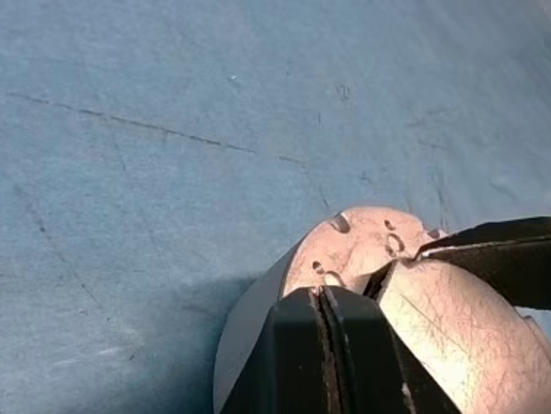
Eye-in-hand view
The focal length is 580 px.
Who's farther from the camera here, the surface at x=350, y=35 or the surface at x=363, y=226?
surface at x=350, y=35
Camera-to-surface at x=282, y=92 range (centimeters)?
21.7
How much distance separates the camera from the surface at x=516, y=157 (centimeters)?
34.0
The surface at x=98, y=245 or the surface at x=262, y=15: which one is farther away from the camera?
surface at x=262, y=15
Along the viewing direction, how far away is the surface at x=151, y=395 (centimeters)?
12.1
The surface at x=363, y=226 to the surface at x=262, y=15, how far (centimeters)?
13.7
